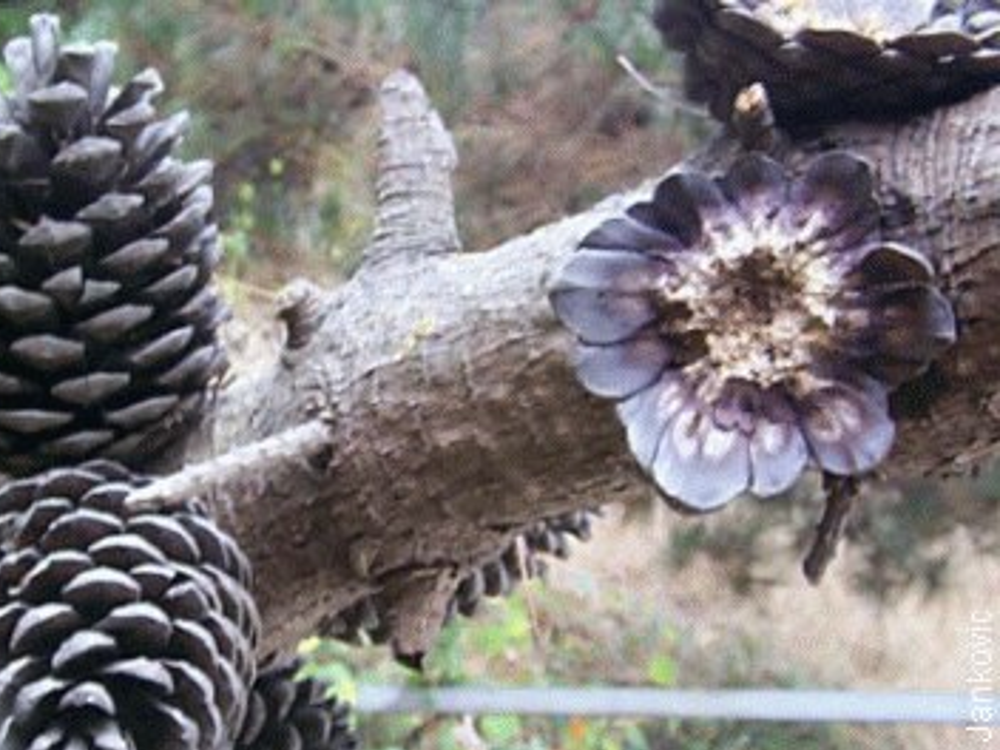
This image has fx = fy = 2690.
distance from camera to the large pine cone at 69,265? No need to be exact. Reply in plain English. Estimated at 662mm.
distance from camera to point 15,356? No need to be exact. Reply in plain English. Estimated at 664mm.
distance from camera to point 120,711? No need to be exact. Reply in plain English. Estimated at 603mm.
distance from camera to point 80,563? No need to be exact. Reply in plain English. Estimated at 616mm.
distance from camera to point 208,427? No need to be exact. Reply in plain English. Estimated at 684mm.
